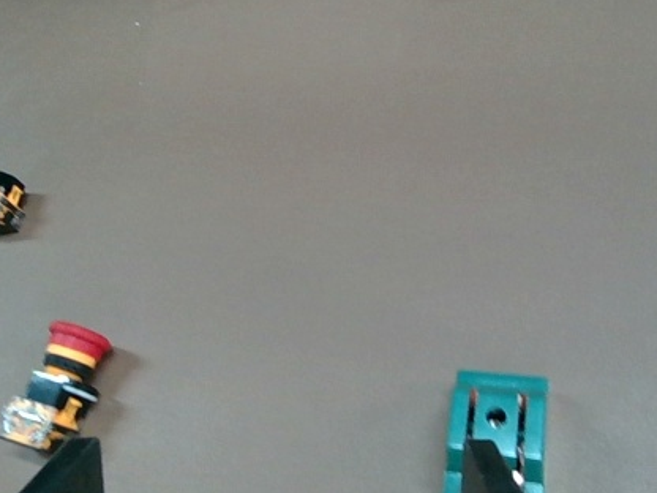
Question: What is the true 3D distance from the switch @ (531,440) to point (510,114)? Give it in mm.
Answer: 231 millimeters

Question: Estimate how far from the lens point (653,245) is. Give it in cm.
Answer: 33.3 centimeters

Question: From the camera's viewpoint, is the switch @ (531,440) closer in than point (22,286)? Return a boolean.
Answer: true

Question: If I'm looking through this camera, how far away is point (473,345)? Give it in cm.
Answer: 33.1 centimeters

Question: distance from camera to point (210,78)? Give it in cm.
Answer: 51.6 centimeters

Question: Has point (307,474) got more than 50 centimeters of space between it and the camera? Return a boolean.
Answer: false

